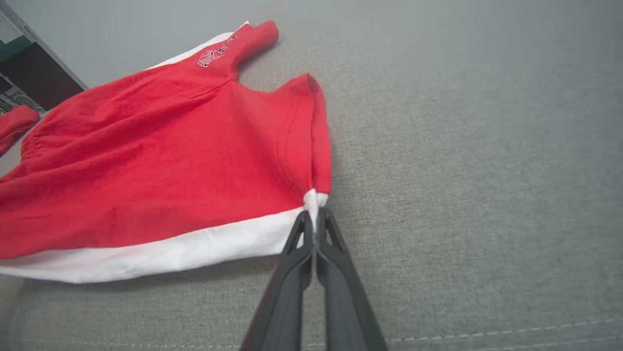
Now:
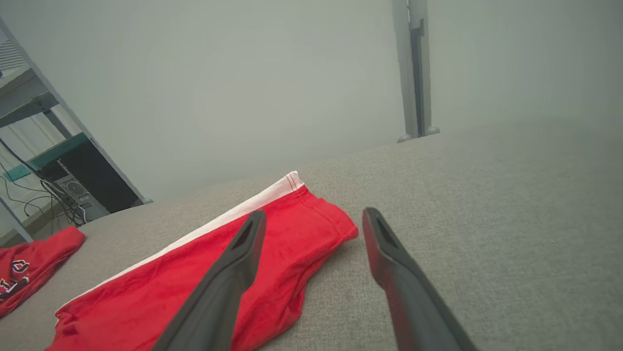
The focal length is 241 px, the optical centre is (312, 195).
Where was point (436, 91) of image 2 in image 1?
out of view
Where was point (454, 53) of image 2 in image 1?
out of view
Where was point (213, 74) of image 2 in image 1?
out of view
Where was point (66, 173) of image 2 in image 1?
[10, 85]
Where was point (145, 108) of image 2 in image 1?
out of view
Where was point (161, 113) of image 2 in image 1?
out of view
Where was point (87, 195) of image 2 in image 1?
[40, 110]
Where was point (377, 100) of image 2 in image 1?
out of view
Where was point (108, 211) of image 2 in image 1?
hidden
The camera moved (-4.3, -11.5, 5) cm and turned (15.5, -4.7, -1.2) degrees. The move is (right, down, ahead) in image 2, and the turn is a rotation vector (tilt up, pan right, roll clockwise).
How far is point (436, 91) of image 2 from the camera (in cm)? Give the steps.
Same point in image 1: out of view, so can't triangulate
Depth by eye: about 59.3 cm
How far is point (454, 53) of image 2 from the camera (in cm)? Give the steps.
Same point in image 1: out of view, so can't triangulate
Depth by eye: about 54.1 cm
